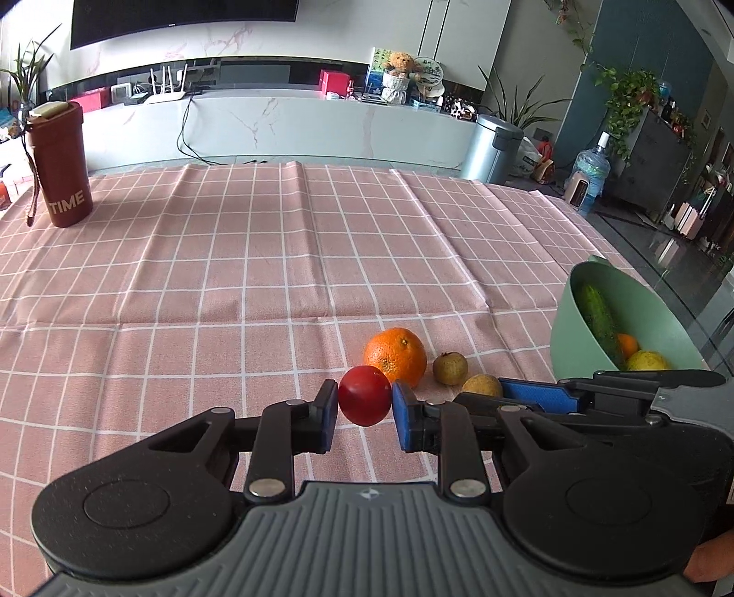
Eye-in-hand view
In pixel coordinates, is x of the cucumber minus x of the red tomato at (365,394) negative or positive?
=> positive
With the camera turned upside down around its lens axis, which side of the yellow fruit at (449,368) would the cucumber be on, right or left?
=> left
